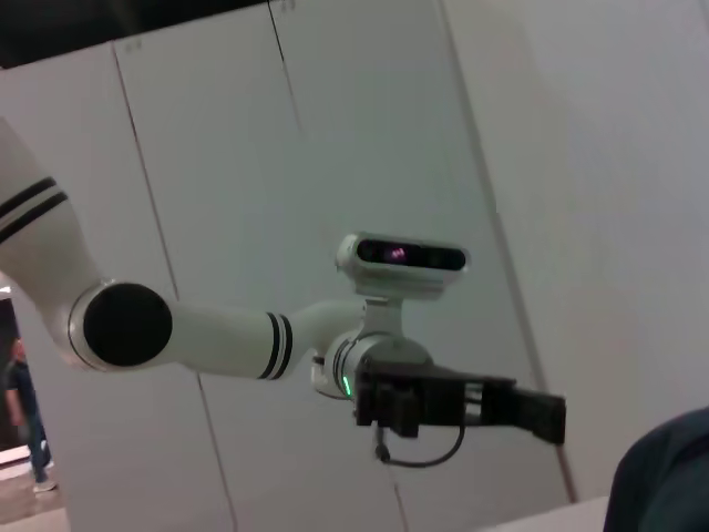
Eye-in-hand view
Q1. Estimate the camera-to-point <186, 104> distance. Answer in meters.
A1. about 1.45 meters

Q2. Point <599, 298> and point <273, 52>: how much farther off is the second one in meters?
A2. about 0.38 meters

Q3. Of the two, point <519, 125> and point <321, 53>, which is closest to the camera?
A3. point <519, 125>

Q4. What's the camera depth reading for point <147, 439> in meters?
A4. about 1.50 meters

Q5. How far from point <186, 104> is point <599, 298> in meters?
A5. about 0.93 meters

